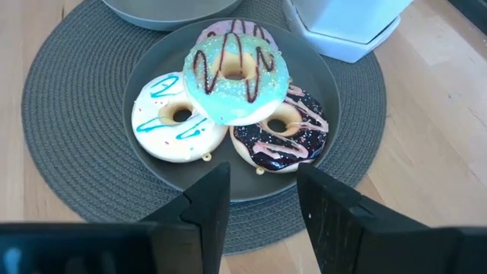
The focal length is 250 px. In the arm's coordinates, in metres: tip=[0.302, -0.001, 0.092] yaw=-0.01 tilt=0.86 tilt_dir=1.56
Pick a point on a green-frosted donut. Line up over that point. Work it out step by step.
Green-frosted donut: at (237, 76)
Where the gripper would land: (256, 220)
Error right in the picture ≈ -0.016 m
Error up in the picture ≈ 0.101 m
Picture right, in the arm's axes = (cos(yaw), sin(yaw)) = (cos(-0.01), sin(-0.01)) = (1.000, -0.010)
Picture up, in the arm's axes = (-sin(yaw), cos(yaw)) = (0.010, 1.000)
Move = error right · picture right + error up · picture up = -0.016 · (1.000, -0.010) + 0.101 · (0.010, 1.000) = (-0.015, 0.101) m
New position = tip + move = (0.302, -0.001) + (-0.015, 0.101) = (0.287, 0.100) m
Distance to move = √((-0.015)² + 0.101²) = 0.102 m
Already lined up (within 0.02 m)? 0.102 ≥ 0.02, so no
